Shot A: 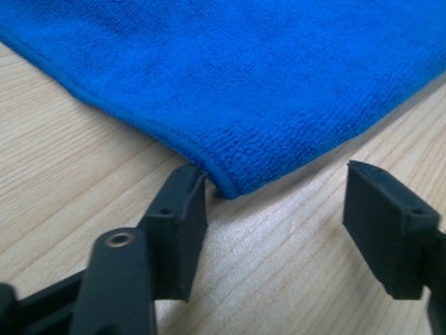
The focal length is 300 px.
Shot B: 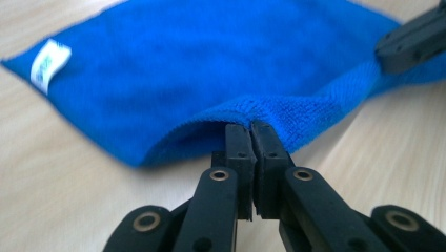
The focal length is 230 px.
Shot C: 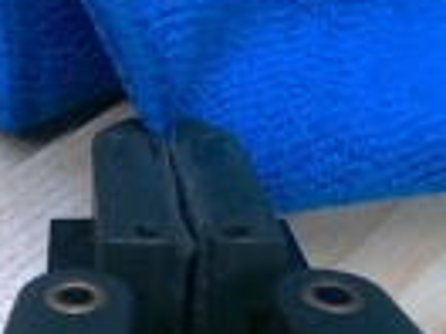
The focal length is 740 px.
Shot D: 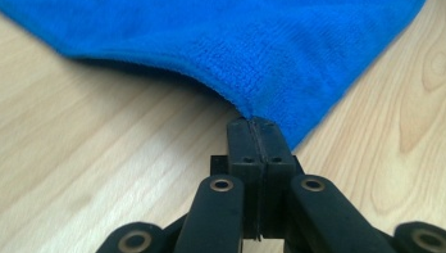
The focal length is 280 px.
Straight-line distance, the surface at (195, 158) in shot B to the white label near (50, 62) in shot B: 5.0 inches.
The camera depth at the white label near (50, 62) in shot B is 6.4 inches.
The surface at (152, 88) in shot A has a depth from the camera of 5.5 inches.
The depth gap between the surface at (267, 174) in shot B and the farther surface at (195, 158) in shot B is 2.8 inches.
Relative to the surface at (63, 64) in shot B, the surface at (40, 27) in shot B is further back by 1.2 inches.
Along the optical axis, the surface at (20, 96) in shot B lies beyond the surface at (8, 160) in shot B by 0.9 inches.
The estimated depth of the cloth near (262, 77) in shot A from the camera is 5.5 inches.
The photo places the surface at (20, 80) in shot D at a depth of 5.3 inches.
